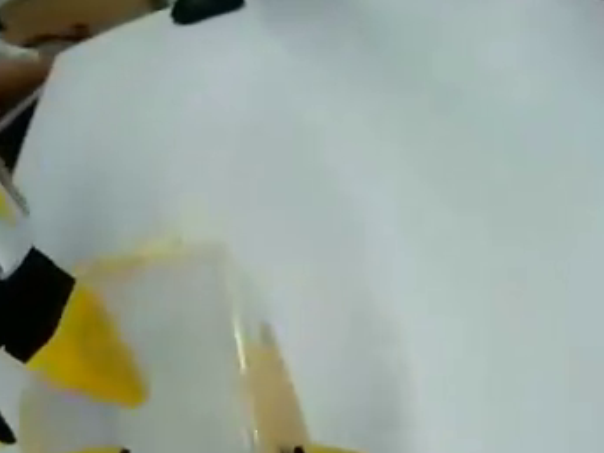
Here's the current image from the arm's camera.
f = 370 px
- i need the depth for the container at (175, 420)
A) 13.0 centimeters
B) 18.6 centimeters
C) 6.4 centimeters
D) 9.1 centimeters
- B) 18.6 centimeters
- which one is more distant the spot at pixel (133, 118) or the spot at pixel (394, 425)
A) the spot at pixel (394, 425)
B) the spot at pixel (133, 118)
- B) the spot at pixel (133, 118)
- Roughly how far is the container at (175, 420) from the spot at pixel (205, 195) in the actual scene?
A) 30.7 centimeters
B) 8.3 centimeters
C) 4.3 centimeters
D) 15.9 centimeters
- D) 15.9 centimeters
